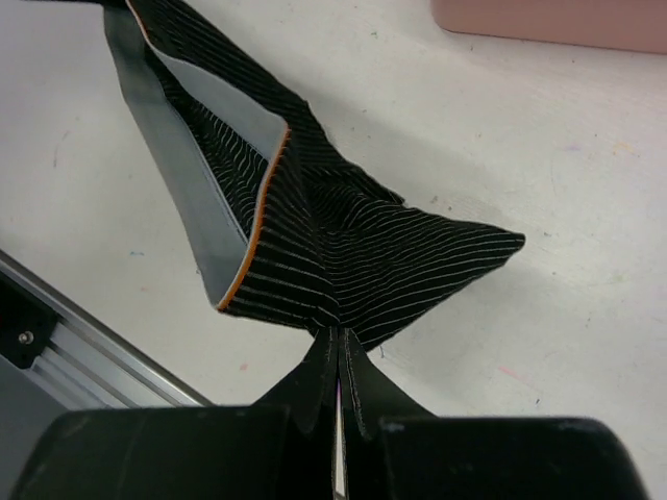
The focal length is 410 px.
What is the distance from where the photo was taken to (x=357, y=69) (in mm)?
366

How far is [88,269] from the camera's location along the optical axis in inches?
16.71

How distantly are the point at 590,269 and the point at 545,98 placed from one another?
0.14 metres

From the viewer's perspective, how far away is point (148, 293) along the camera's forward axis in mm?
409

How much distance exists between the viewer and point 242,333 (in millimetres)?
387

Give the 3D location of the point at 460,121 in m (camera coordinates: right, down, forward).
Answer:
(0.101, -0.115, 0.347)

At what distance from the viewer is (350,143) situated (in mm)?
367

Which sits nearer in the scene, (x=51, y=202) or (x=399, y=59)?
(x=399, y=59)

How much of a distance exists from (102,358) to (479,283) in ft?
1.24

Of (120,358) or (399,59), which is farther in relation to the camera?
(120,358)

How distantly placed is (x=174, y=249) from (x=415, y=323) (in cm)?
24.2

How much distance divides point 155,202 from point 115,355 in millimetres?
162

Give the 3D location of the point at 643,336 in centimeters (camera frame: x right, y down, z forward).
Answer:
(23.7, 6.3, 31.8)

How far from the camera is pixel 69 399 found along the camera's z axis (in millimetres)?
424

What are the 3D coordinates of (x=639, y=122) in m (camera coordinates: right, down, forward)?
(0.235, -0.106, 0.320)

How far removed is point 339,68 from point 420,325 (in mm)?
241

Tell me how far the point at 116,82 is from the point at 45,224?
170 millimetres

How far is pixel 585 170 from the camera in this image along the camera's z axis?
0.33 metres

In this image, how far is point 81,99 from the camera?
0.43 m

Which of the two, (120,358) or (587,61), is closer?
(587,61)

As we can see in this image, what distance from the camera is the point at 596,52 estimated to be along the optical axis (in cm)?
32.7
